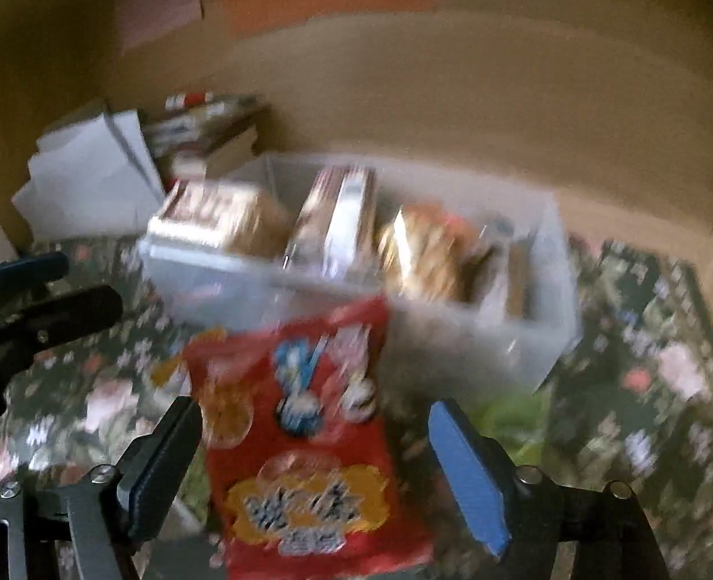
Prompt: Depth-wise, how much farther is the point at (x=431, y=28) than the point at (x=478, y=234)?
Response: About 1.2 inches.

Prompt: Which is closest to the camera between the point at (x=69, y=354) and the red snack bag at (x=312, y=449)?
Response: The red snack bag at (x=312, y=449).

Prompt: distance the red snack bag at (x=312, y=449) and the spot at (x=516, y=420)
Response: About 3.4 inches.

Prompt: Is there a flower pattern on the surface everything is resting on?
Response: Yes, it's floral.

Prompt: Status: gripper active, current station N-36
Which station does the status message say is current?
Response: N-36

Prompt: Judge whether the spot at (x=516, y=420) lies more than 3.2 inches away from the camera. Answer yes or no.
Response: Yes.

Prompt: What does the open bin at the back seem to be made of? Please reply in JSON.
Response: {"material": "translucent plastic"}

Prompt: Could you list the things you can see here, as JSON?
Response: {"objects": ["red snack bag", "translucent plastic bin", "wrapped packages in the bin", "floral cloth", "white papers", "stack of books or papers", "gripper fingers"]}

